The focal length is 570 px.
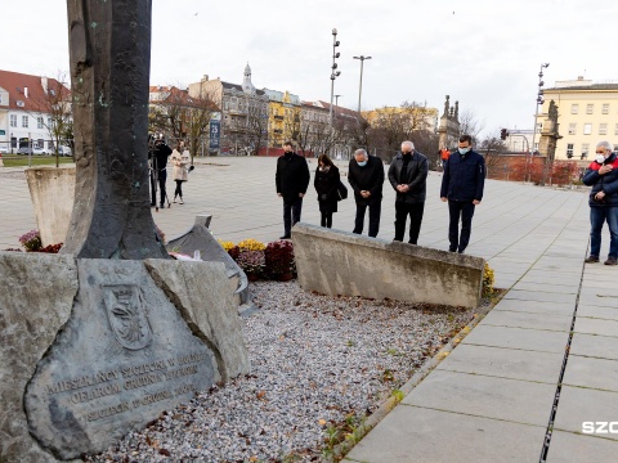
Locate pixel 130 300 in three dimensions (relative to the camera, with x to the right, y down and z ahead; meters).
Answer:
(-1.00, 0.39, 3.16)

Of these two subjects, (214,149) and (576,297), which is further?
(214,149)

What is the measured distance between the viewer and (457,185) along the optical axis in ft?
29.1

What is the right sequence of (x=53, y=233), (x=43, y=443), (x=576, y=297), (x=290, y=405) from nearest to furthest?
1. (x=43, y=443)
2. (x=290, y=405)
3. (x=576, y=297)
4. (x=53, y=233)

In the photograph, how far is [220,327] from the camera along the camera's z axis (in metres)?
3.76

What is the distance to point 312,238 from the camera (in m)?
6.81

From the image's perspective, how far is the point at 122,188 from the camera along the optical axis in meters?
4.10

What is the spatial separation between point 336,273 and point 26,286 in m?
4.46

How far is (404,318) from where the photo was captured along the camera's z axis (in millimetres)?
5836

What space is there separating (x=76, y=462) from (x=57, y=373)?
42cm

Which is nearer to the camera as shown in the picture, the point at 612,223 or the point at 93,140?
the point at 93,140

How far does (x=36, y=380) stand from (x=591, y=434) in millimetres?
2856

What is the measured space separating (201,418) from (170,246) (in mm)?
3813

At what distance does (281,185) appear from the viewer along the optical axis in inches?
423

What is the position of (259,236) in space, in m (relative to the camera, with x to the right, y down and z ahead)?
(-1.03, 0.09, 11.75)

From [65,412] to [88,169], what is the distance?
195 cm

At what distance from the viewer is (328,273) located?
682 cm

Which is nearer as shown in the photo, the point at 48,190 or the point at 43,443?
the point at 43,443

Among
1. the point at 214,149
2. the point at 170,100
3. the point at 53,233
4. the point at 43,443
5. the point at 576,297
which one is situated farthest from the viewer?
the point at 214,149

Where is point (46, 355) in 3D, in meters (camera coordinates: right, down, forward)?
(-1.23, 0.59, 2.64)

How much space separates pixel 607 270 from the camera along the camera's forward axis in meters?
8.53

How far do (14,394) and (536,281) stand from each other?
263 inches

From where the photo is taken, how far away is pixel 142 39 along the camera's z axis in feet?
13.4
